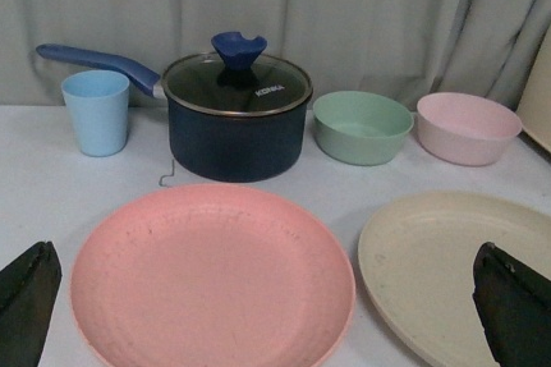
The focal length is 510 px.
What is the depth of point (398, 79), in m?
0.686
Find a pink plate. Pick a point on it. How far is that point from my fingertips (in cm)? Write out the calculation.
Where the fingertips would meet: pixel (254, 246), depth ≈ 10.2 cm
Pink plate: pixel (214, 292), depth ≈ 43.2 cm
Ahead = object depth - fingertip depth = 43.2 - 10.2 = 33.0 cm
Right of the fingertips ≈ -0.5 cm
Down from the fingertips ≈ 10.8 cm
Straight-line distance = √(ahead² + right² + down²) = √(33.0² + (-0.5)² + 10.8²) = 34.7 cm
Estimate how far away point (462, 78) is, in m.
0.675
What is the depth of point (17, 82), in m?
0.669
